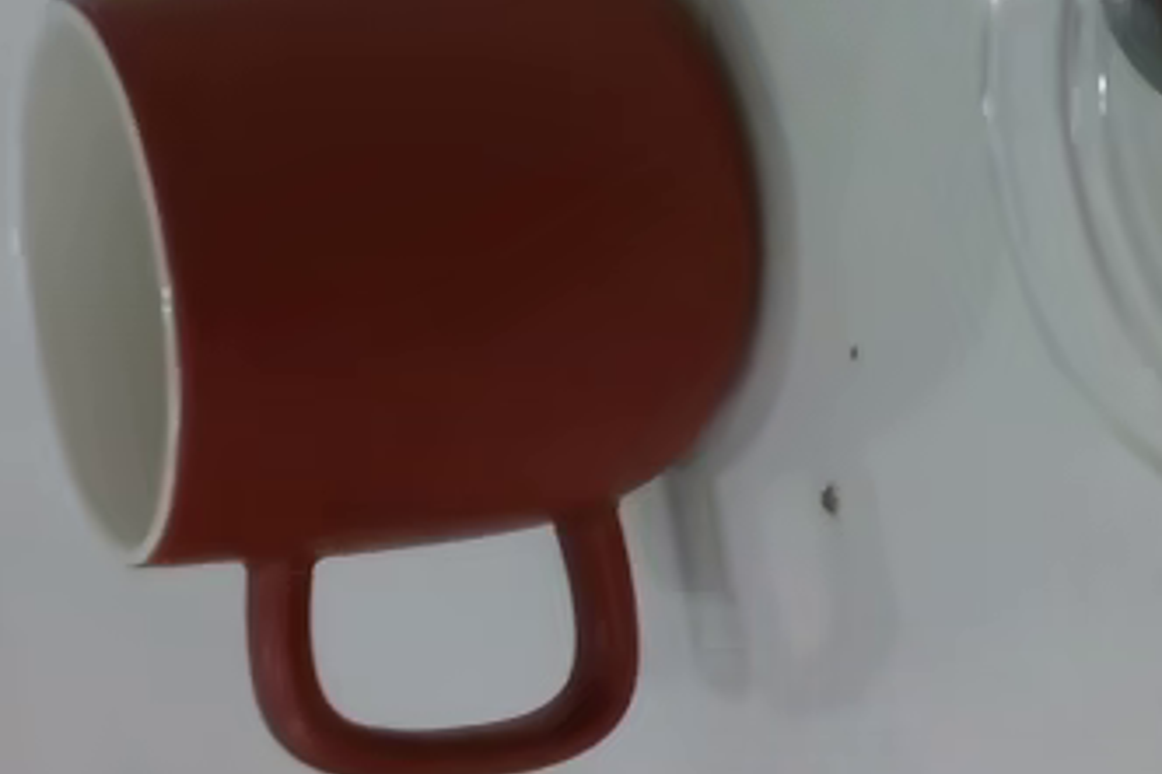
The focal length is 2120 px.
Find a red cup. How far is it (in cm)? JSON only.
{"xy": [393, 229], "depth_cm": 27.1}
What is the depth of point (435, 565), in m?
0.43
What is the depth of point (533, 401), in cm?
28.5
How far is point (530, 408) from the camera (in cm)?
28.5
